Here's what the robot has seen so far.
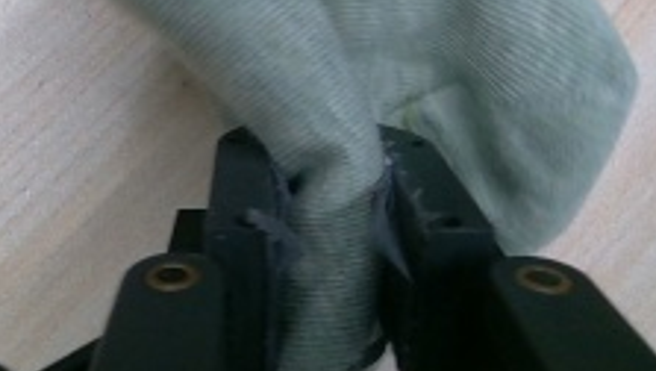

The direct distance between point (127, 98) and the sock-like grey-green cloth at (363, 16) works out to 1.9 inches.
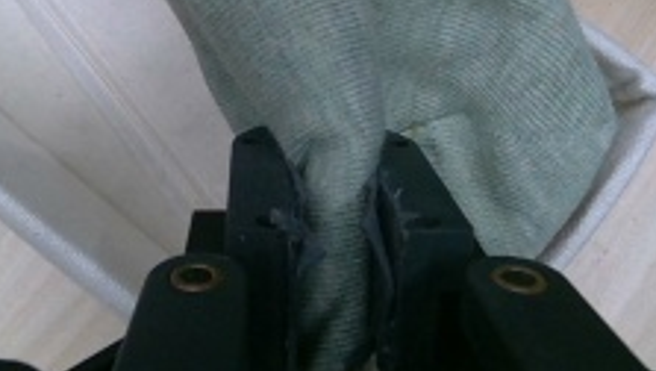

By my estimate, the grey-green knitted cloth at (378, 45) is 4.0 inches from the camera.
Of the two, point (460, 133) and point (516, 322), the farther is point (460, 133).
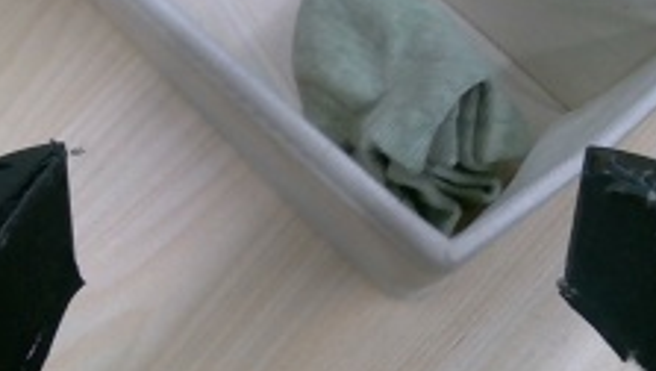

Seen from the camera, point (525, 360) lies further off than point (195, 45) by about 3.3 inches.
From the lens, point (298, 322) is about 9.8 inches away.
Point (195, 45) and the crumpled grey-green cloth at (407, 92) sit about 2.3 inches from each other.
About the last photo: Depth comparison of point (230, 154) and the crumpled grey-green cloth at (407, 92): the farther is point (230, 154).
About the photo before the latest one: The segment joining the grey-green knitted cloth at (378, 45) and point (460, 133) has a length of 1.0 inches.
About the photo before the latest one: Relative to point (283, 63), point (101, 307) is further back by 5.1 inches.
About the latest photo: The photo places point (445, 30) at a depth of 7.0 inches.
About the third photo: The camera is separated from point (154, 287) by 9.9 inches.
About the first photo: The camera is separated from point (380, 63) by 3.9 inches.
